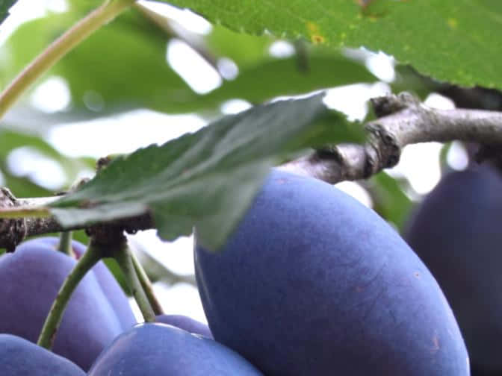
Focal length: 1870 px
In the comparison between the green leaf at column 202, row 171 and the green twig at column 64, row 46, the closer to the camera is the green leaf.
The direct distance between the green twig at column 64, row 46 and the green leaf at column 202, row 171 works out to 5.6 cm.
For the spot at column 261, row 277 versus the spot at column 28, row 274, closer to the camera is the spot at column 261, row 277.
The spot at column 343, row 17 has a depth from the camera of 24.5 cm.
